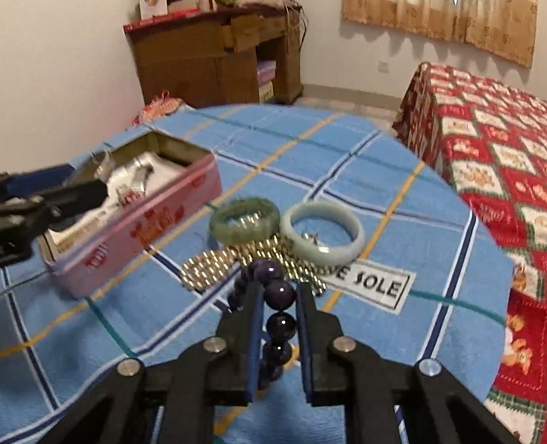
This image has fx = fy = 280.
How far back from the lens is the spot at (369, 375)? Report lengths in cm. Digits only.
6.2

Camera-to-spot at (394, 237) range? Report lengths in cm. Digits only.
22.5

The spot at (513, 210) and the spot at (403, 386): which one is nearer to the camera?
spot at (403, 386)

